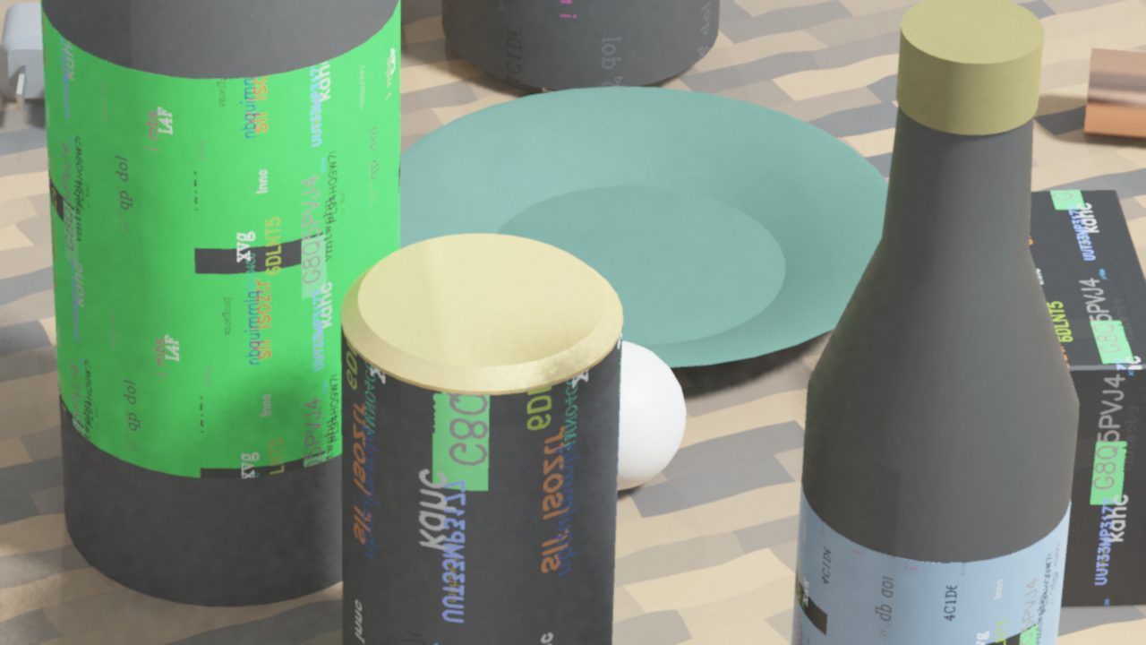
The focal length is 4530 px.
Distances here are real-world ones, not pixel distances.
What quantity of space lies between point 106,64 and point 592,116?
0.287 meters

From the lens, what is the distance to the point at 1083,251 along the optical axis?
3.845 ft

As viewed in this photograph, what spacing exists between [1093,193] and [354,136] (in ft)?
0.701

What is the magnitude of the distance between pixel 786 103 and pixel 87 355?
318 mm

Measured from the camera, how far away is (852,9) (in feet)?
4.701

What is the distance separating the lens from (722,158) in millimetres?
1333

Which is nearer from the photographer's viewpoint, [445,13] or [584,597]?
[584,597]

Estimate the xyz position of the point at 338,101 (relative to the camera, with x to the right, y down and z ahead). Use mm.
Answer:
(-56, -53, 1092)

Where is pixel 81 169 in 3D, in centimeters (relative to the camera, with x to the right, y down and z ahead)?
(-12.0, -3.7, 110.5)

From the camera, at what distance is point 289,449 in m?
1.136

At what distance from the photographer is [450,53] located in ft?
4.604

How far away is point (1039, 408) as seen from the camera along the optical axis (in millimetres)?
977

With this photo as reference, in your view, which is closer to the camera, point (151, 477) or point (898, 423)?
point (898, 423)

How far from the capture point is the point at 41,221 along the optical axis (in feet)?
4.312

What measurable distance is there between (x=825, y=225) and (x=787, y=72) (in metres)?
0.108

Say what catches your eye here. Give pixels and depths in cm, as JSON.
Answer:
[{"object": "plate", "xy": [664, 209], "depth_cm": 132.0}]

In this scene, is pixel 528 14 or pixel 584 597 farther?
pixel 528 14

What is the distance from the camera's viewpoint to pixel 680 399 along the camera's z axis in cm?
119.5
